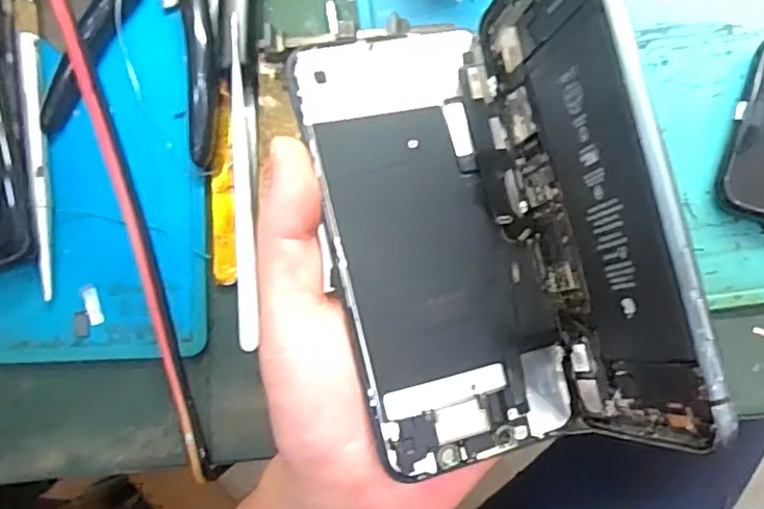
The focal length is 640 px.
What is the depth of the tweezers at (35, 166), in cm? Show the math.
Opposite edges: (27, 31), (47, 303)
Real size parallel to the image plane: about 11.6 cm
Apparent size = sqrt((47 - 27)^2 + (303 - 31)^2) = 273 px
Distance = focal length * real size / apparent size = 640 * 11.6 / 273 = 27.2 cm
